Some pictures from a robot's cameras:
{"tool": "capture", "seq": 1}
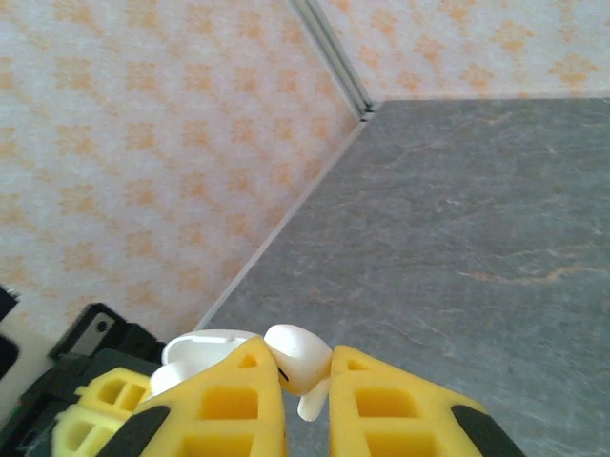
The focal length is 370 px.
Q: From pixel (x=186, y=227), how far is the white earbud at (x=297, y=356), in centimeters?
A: 66.4 cm
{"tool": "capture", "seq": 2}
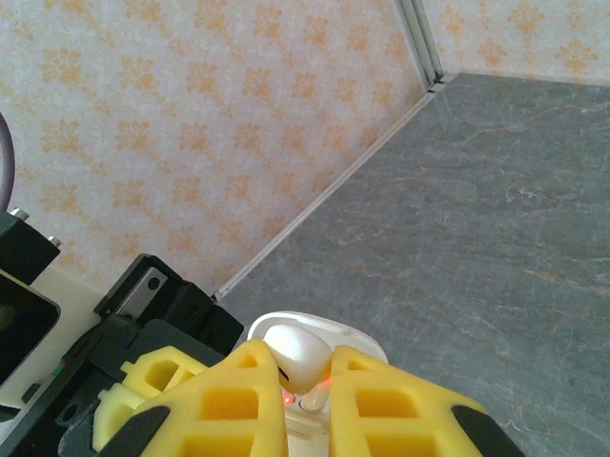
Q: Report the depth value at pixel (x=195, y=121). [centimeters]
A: 61.8 cm
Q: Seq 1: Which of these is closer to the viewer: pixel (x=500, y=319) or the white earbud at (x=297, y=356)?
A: the white earbud at (x=297, y=356)
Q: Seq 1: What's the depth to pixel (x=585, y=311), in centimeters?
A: 36.1 cm
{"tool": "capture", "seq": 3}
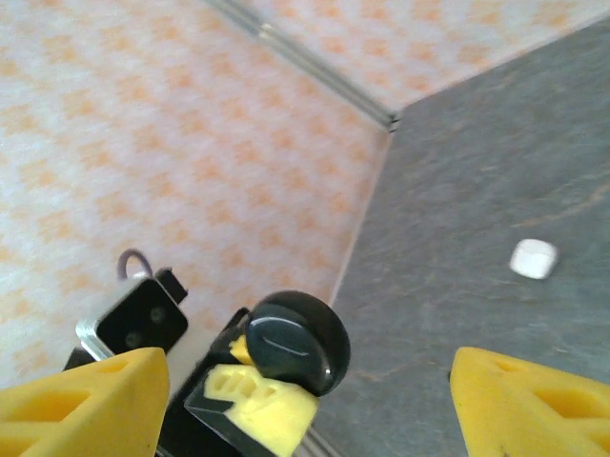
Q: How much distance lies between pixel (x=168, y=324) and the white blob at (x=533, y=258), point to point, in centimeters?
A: 40.7 cm
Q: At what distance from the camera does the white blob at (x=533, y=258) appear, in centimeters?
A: 43.0 cm
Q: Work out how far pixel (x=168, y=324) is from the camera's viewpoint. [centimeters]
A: 20.7 cm
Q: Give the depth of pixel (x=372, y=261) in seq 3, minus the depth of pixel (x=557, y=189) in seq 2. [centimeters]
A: 25.9 cm
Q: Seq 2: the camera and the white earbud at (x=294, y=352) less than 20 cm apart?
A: yep
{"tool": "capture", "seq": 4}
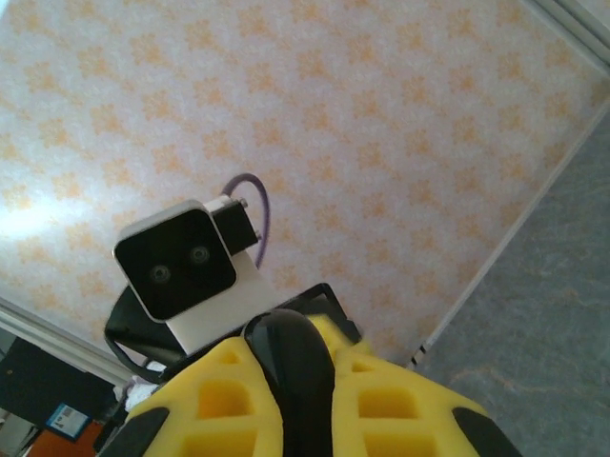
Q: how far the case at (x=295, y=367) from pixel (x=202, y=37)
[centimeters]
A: 69.2 cm
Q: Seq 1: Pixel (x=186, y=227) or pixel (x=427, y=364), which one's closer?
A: pixel (x=427, y=364)
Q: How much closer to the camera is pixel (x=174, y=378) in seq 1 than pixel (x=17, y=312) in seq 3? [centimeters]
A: 47.9 cm
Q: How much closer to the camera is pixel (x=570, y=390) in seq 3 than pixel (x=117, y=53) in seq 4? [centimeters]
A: 56.8 cm
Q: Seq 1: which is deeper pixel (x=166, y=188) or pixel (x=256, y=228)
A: pixel (x=256, y=228)
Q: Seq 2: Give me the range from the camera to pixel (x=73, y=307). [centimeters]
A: 15.5 cm
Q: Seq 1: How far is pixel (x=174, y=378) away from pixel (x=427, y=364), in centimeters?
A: 34.8 cm
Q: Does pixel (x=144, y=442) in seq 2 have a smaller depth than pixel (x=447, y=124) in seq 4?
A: yep
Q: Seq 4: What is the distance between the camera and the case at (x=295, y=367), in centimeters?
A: 8.0 cm
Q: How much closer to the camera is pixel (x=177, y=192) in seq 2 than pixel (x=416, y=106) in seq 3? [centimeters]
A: 18.2 cm
